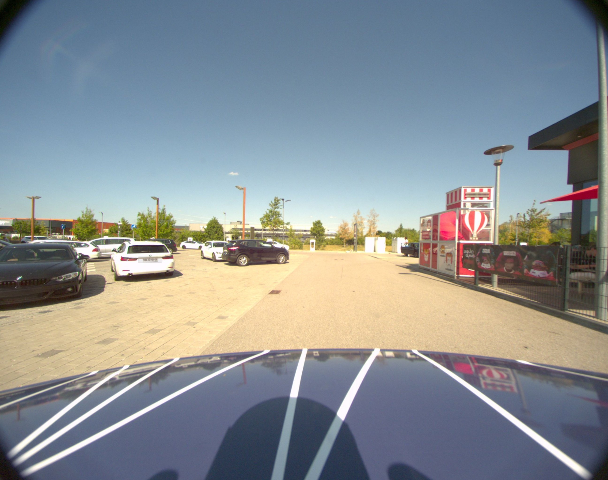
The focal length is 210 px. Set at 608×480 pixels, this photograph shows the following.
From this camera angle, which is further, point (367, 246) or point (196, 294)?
point (367, 246)

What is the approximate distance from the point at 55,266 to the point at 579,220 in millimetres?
19307

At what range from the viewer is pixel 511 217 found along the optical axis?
52208 millimetres

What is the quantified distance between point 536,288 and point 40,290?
35.5 ft

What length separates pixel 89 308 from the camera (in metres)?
5.21

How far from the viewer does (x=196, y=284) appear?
7.93 metres

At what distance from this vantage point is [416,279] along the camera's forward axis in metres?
8.72

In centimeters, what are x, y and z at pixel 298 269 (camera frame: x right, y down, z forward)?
(-41, 157, 1225)

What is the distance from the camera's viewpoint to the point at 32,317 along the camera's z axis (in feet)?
15.0

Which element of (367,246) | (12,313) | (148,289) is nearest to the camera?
(12,313)

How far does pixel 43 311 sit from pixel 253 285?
5160mm

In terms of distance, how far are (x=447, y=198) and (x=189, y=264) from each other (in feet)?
50.2

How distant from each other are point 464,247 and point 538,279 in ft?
10.3

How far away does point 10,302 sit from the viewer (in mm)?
4403

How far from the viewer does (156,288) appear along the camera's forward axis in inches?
285

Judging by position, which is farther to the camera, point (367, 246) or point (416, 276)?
point (367, 246)

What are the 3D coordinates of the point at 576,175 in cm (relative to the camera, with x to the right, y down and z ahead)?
(1216, -299, 957)

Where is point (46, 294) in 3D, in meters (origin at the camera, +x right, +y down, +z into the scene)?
(-5.78, 1.15, 4.77)

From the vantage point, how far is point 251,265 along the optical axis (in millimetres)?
14150

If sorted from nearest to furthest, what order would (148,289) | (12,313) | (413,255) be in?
1. (12,313)
2. (148,289)
3. (413,255)

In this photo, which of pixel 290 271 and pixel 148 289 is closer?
pixel 148 289

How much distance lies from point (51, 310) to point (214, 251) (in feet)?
31.4

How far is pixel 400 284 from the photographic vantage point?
25.8 feet
